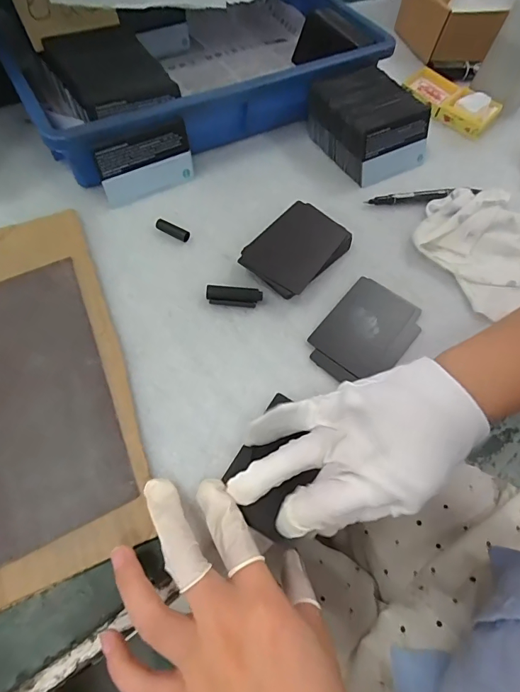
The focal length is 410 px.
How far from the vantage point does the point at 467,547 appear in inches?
14.85

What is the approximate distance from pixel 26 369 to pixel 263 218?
0.774 ft

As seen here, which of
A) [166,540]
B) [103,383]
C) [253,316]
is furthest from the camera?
[253,316]

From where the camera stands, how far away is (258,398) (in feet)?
0.97

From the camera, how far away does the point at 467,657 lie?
0.22m

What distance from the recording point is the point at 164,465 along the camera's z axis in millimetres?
270

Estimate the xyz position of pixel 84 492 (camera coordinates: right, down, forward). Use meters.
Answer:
(-0.108, 0.090, 0.251)

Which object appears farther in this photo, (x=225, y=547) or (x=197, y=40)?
(x=197, y=40)

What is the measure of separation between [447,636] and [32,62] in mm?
683

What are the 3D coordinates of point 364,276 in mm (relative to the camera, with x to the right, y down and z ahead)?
(91, -61, 357)

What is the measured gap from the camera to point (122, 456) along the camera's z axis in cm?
26.4

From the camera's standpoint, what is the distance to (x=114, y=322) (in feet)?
1.03

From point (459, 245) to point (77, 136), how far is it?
33.8 cm

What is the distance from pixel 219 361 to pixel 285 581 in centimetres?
15.3

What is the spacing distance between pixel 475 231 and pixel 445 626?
33.2 cm

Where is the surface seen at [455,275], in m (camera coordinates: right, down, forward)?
(0.173, -0.062, 0.363)

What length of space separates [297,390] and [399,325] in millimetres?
109

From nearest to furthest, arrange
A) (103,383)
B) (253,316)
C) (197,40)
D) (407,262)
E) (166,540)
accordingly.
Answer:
1. (166,540)
2. (103,383)
3. (253,316)
4. (407,262)
5. (197,40)

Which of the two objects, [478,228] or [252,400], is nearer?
[252,400]

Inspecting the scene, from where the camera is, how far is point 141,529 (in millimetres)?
248

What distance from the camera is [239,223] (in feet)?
1.24

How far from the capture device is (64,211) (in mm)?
360

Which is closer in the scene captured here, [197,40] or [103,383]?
[103,383]
